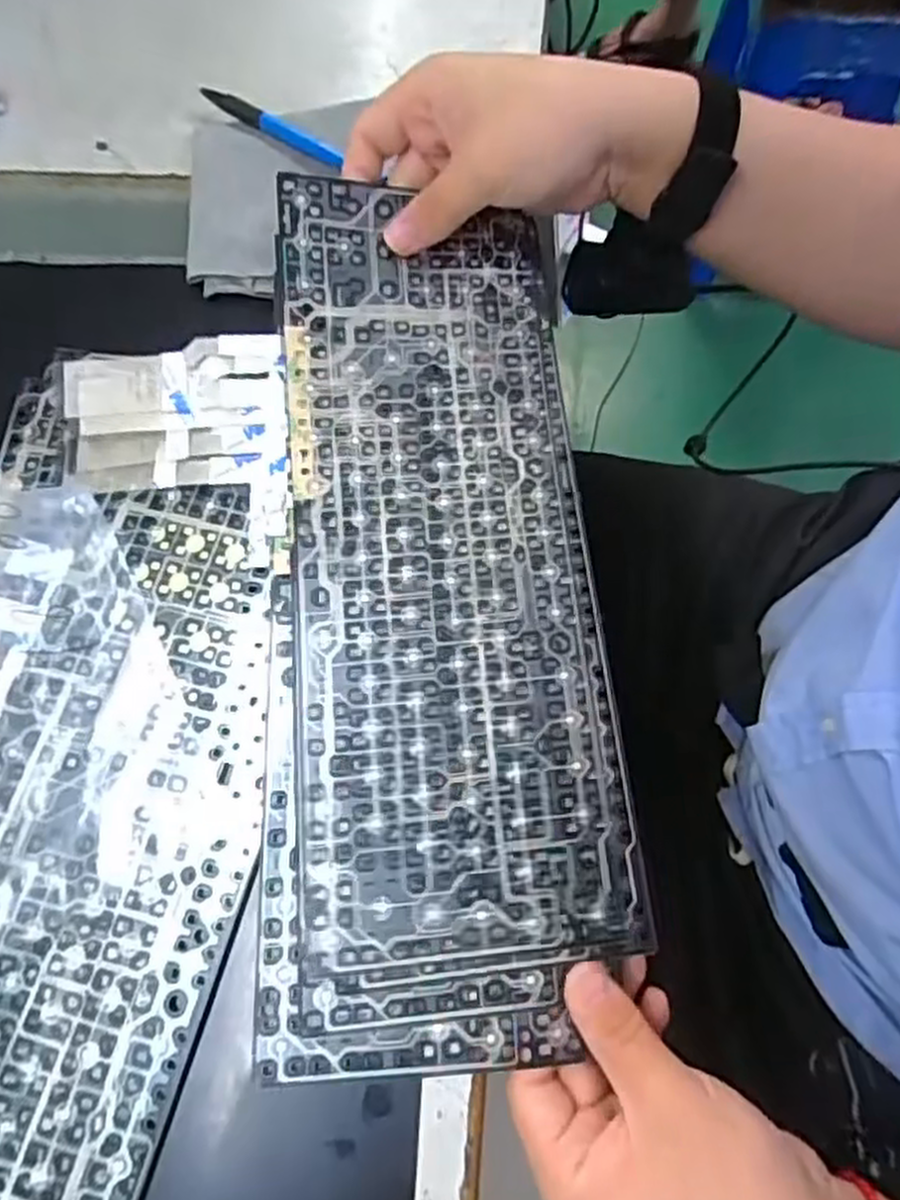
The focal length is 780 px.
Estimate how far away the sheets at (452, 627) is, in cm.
33.3
